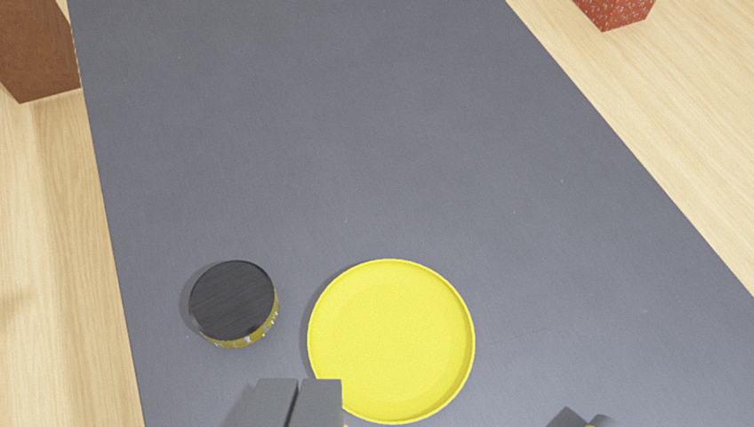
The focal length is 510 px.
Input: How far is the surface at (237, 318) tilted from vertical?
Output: about 90 deg
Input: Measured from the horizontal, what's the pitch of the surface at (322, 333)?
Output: about 22 deg
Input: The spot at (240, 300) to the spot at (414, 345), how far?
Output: about 180 mm
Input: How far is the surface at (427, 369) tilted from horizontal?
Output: about 0 deg
